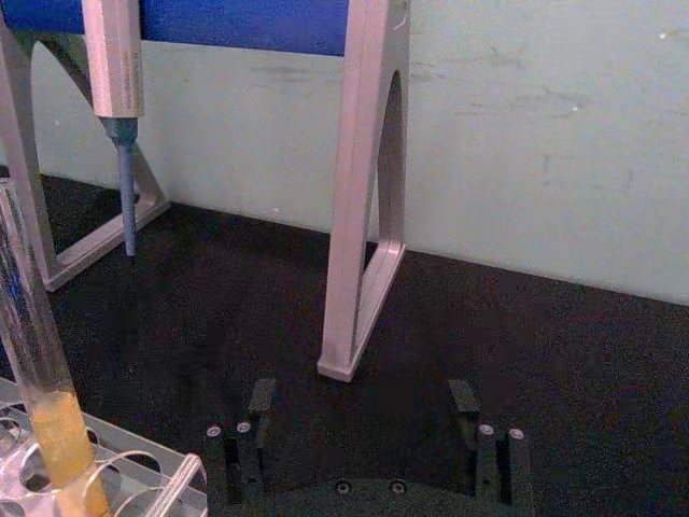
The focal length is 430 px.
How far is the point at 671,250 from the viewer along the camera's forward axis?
0.351m

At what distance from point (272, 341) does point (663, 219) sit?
1.080 ft

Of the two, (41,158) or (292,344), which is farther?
(41,158)

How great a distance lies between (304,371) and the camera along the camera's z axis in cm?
30.9

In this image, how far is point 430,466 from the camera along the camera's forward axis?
0.254 metres

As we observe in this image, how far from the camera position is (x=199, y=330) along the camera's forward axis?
0.341 m

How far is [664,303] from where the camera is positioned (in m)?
0.366

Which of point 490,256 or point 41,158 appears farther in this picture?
point 41,158

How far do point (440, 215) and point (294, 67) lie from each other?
0.189 m

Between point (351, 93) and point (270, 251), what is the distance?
23.0 cm

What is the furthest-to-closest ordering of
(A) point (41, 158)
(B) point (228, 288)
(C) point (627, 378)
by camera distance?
(A) point (41, 158) → (B) point (228, 288) → (C) point (627, 378)

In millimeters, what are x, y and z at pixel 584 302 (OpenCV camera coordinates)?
(210, 38, 366)

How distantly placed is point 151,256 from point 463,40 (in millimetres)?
341

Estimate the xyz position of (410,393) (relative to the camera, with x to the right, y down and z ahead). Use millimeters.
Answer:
(48, 94, 293)

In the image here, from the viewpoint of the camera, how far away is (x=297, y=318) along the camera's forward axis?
13.89 inches

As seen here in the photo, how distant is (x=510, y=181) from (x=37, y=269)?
33.9cm

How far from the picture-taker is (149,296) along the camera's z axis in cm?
37.3

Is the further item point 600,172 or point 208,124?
point 208,124

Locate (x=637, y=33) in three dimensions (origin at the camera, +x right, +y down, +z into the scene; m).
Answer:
(0.199, -0.152, 0.283)

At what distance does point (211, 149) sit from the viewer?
17.83 inches

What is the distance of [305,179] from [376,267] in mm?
124

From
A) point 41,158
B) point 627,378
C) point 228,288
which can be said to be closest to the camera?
point 627,378

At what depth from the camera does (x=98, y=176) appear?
0.534m
